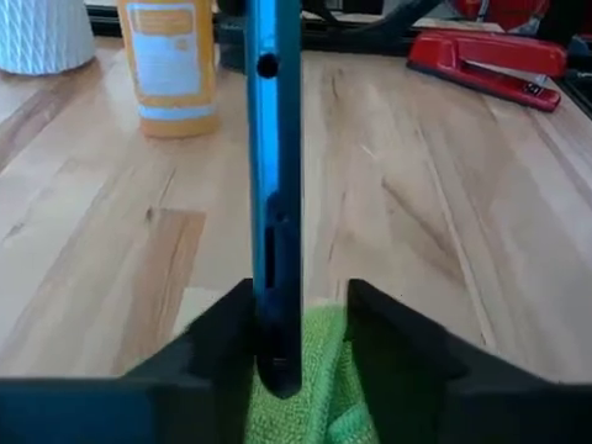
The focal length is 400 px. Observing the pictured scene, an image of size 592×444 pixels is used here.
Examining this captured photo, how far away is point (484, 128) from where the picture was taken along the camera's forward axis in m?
0.44

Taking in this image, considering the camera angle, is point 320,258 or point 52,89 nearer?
point 320,258

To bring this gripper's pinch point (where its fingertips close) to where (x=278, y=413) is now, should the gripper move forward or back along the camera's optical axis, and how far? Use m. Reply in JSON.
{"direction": "forward", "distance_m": 0.092}

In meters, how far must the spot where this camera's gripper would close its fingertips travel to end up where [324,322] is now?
0.14

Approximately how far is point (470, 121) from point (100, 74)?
1.439 ft

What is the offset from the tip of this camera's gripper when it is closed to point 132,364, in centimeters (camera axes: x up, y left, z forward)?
(-6.0, 9.3, 10.6)

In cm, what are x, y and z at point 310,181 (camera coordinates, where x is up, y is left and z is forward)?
(3.5, -1.2, 34.8)

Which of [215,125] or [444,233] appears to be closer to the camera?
[444,233]

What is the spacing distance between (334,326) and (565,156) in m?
0.32

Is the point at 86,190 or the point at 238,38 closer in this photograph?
the point at 86,190

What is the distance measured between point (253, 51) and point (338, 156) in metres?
0.31

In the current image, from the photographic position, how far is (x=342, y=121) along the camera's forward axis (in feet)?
1.40

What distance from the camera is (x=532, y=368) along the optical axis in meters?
0.24

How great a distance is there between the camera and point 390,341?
7.5 centimetres

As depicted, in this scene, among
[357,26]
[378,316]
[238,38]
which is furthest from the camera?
[357,26]

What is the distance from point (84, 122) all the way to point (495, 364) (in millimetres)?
432

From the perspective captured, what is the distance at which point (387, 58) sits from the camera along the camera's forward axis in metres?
0.56

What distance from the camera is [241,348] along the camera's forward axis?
0.07 meters

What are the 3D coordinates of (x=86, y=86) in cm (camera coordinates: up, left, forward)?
(15.9, 24.6, 45.2)

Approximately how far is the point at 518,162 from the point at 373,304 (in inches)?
14.53

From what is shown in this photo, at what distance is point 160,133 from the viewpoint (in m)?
0.38

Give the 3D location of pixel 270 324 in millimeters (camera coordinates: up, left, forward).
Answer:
(-22, 6, 86)

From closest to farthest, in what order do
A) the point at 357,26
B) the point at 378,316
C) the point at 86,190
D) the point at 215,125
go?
the point at 378,316 < the point at 86,190 < the point at 215,125 < the point at 357,26

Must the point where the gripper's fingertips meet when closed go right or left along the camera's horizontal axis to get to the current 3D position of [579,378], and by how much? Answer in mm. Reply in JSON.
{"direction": "right", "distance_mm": 157}

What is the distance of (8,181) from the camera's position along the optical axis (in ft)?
1.05

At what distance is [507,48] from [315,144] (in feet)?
0.85

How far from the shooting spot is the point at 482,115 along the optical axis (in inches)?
18.07
